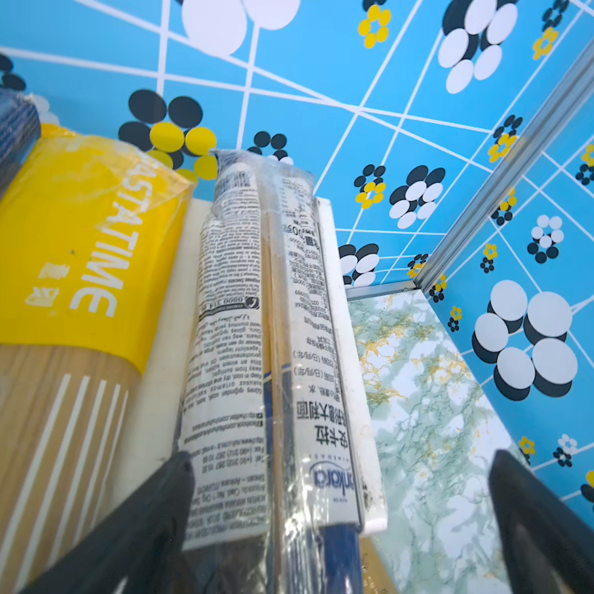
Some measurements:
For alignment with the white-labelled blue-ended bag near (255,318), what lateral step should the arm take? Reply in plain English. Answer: Seen from the wrist camera, the white-labelled blue-ended bag near (255,318) is offset from the fingertips by 37 millimetres left.
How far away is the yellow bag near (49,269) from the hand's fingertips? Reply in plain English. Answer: The separation between the fingertips and the yellow bag near (49,269) measures 142 millimetres.
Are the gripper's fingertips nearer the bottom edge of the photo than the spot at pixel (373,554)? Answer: No.
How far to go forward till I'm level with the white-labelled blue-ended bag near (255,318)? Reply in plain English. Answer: For the fingertips to be even with the white-labelled blue-ended bag near (255,318), the arm must advance 68 millimetres.
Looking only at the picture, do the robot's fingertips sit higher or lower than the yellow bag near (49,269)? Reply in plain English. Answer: In the picture, the robot's fingertips appear lower than the yellow bag near (49,269).
